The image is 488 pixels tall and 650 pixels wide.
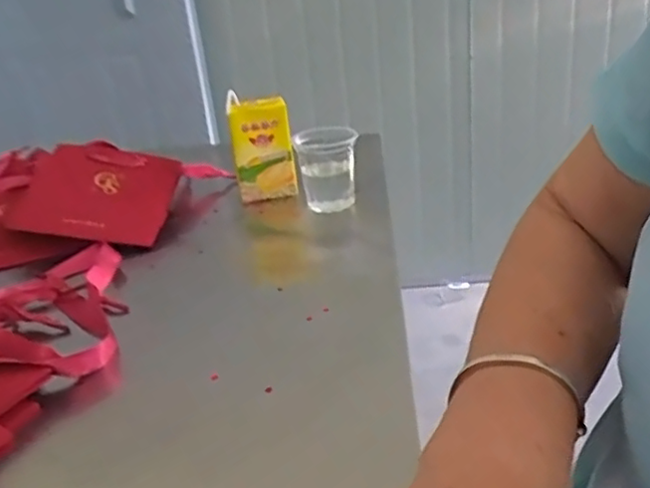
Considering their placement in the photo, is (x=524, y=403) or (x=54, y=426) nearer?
(x=524, y=403)

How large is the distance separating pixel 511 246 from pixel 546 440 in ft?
0.48

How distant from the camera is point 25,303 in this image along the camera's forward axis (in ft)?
1.82

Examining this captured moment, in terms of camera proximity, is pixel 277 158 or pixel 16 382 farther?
pixel 277 158

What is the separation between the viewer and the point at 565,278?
0.31 metres

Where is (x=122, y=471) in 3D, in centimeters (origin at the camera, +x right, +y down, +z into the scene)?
(-12.9, 14.5, 41.5)

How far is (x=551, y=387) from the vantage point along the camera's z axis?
0.853 feet

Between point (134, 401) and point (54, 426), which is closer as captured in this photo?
point (54, 426)

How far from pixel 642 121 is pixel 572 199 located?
0.07m

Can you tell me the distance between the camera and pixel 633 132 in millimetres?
287

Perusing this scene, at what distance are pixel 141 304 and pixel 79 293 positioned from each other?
0.05m

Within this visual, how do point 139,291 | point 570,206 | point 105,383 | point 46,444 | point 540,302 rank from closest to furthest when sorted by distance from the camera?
point 540,302
point 570,206
point 46,444
point 105,383
point 139,291

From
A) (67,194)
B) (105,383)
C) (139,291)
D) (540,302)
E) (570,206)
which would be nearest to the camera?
(540,302)

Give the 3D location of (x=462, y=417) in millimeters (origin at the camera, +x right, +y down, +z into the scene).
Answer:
(56, 70, 255)

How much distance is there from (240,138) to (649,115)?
50.2 centimetres

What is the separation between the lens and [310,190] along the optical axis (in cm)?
69.7

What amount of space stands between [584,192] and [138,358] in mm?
355

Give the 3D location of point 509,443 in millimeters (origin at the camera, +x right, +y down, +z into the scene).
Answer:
(68, 74, 232)

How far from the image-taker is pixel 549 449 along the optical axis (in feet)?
0.76

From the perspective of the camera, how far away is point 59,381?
446 millimetres

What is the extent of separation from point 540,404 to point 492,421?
23mm

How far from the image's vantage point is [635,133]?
285 mm

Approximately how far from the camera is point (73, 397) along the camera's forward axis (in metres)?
0.45
